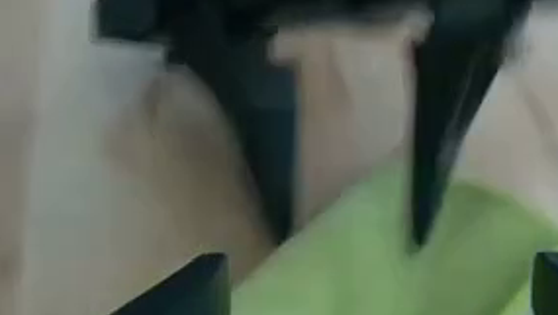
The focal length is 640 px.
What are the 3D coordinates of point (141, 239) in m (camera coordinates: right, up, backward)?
(-0.048, -0.029, -0.234)

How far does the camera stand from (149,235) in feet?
0.773

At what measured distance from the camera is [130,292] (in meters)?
0.220

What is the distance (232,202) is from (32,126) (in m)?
0.082

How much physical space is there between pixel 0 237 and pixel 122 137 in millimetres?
60

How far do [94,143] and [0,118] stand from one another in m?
0.036

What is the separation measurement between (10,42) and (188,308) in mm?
234

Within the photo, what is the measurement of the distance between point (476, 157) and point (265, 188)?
0.118 metres

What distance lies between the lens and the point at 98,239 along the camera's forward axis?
23.1 centimetres

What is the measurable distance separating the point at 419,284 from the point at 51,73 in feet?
0.567

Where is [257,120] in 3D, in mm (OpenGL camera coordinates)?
(-7, 13, -225)

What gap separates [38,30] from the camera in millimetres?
290

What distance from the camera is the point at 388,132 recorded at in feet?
0.966

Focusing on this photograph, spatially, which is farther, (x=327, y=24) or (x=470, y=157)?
(x=470, y=157)

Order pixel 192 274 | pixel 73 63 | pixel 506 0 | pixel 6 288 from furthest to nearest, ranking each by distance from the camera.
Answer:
pixel 73 63, pixel 6 288, pixel 506 0, pixel 192 274

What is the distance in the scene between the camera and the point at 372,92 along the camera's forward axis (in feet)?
1.013

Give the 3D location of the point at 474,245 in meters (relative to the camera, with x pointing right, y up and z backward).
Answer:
(0.074, -0.033, -0.236)

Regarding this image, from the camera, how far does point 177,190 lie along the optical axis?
250 millimetres

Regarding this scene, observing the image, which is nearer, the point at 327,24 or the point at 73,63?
the point at 327,24

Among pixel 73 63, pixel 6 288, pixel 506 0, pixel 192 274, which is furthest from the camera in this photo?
pixel 73 63

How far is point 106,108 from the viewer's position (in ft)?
0.884

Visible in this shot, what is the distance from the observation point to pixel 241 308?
20.1cm
